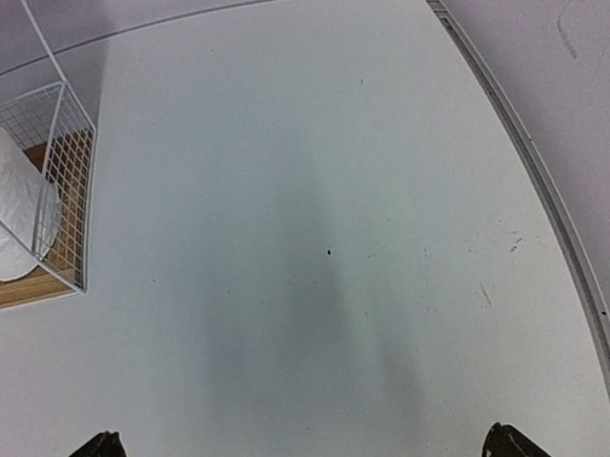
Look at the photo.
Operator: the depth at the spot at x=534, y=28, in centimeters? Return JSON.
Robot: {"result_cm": 36.0}
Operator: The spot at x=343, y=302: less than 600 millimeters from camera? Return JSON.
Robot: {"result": true}
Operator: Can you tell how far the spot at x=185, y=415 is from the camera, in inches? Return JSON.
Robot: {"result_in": 11.1}
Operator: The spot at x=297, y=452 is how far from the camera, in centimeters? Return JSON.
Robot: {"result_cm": 26.7}
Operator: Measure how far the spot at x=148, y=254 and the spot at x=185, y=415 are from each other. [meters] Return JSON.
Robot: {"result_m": 0.142}
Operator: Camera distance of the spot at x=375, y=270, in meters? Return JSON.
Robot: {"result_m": 0.332}
